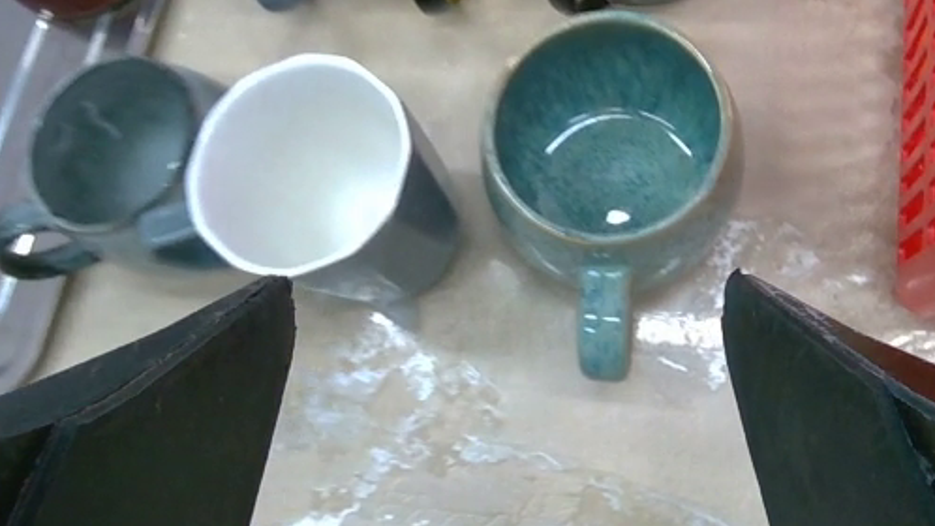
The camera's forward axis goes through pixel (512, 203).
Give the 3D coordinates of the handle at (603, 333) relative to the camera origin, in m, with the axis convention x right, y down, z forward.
(0.033, 0.047, 0.264)

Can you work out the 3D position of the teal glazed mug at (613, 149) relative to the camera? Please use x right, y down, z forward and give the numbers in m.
(0.047, -0.025, 0.346)

